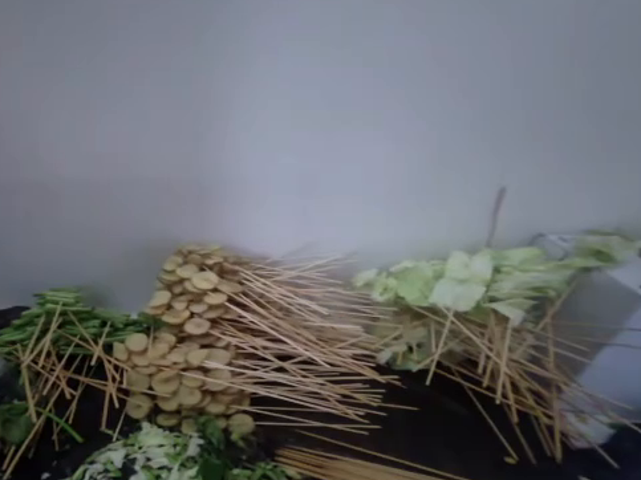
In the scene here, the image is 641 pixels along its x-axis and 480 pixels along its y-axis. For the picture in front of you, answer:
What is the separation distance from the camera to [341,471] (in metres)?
0.395

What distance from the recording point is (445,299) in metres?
0.561

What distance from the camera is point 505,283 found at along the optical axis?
57.8cm

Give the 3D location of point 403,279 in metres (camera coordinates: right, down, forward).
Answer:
(0.102, 0.073, 0.590)

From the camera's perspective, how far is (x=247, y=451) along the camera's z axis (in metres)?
0.400

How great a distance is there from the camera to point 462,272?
579 mm

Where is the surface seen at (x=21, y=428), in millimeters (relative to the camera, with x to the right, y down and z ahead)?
(-313, 263, 342)

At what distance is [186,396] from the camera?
0.419 metres

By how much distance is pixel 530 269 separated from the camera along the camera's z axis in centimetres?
58.4

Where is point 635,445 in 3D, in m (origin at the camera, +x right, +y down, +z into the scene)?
(0.325, 0.293, 0.498)

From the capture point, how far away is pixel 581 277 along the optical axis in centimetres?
57.7

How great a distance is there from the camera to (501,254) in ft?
2.149
